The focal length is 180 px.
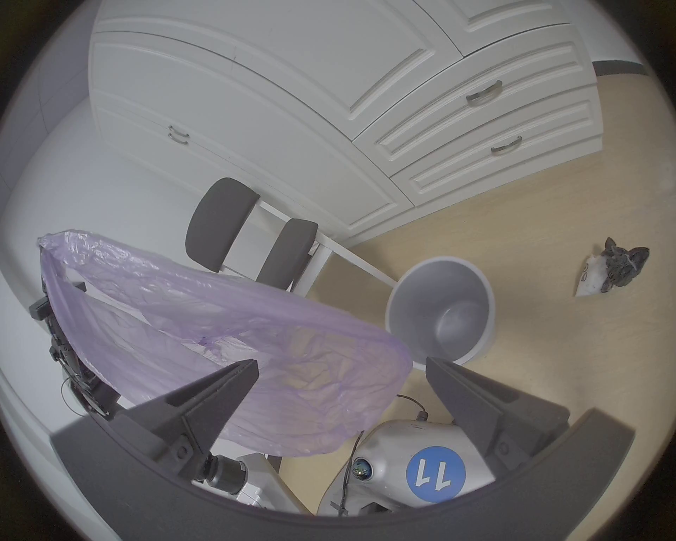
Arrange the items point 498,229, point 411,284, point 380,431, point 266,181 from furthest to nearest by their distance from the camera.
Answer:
1. point 266,181
2. point 498,229
3. point 411,284
4. point 380,431

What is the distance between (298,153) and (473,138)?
1.870 ft

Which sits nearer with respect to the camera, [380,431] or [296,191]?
[380,431]

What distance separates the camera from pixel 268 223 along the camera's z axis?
1.013m

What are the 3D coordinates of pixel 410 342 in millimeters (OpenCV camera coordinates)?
(169, 166, 394)

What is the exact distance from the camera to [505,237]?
43.6cm

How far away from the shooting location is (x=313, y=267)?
1.654 ft

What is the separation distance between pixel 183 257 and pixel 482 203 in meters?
1.502

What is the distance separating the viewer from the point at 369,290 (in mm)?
830

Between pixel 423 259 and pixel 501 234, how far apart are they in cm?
29.4

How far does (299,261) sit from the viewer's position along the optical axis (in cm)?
46.0

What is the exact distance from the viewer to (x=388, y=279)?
2.085 feet

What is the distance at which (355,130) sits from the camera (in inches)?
18.38

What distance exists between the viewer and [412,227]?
0.772m

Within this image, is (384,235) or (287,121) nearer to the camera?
(287,121)

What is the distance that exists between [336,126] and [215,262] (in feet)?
2.275

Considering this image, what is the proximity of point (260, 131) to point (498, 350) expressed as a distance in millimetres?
971

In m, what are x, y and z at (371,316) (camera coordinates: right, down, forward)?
(0.141, 0.191, 0.757)

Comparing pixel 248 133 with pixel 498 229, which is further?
pixel 248 133

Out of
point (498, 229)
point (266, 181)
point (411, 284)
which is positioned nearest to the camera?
point (411, 284)

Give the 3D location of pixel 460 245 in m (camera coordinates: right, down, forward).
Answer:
(0.425, -0.088, 0.559)

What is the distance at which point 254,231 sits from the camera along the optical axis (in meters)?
1.133

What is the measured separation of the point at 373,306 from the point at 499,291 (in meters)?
0.482
